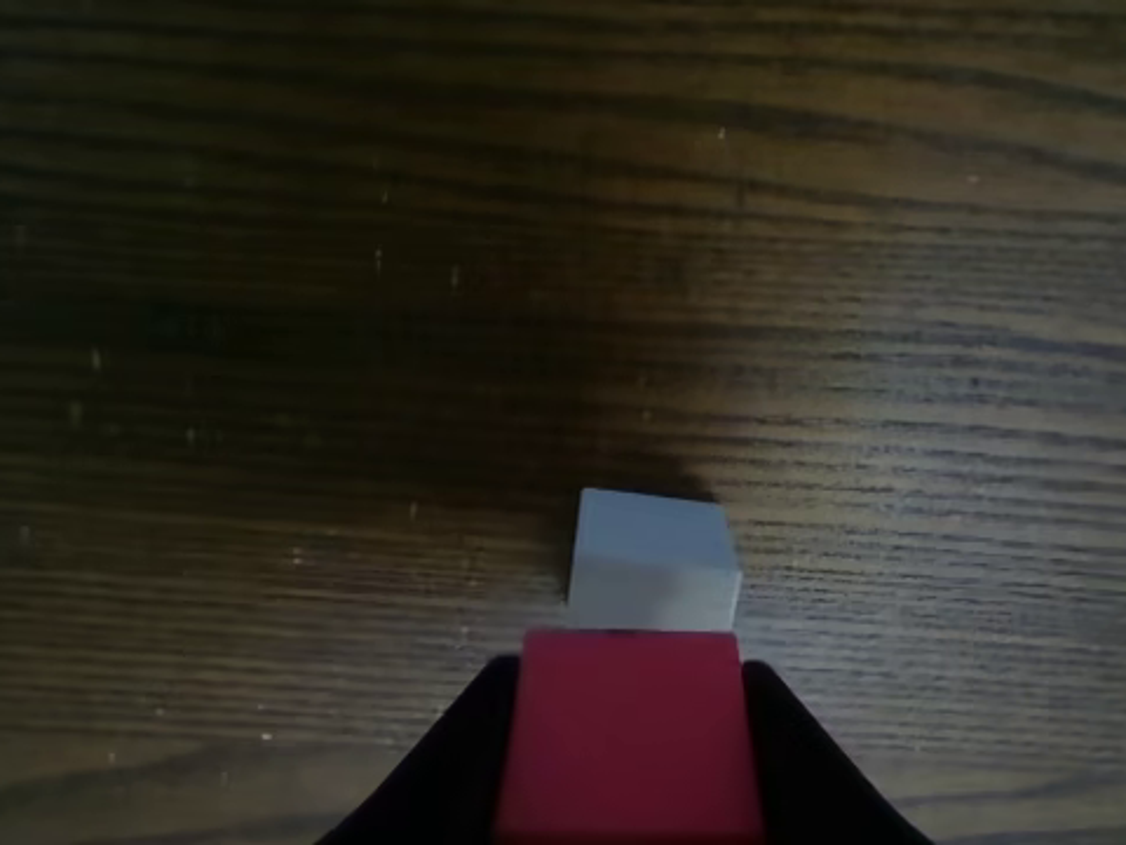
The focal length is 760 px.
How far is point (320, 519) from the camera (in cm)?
14.0
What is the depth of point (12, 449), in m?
0.136
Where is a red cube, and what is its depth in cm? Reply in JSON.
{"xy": [634, 733], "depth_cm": 7.9}
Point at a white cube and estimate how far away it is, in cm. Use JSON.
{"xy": [655, 564], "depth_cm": 11.3}
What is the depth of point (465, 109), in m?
0.121
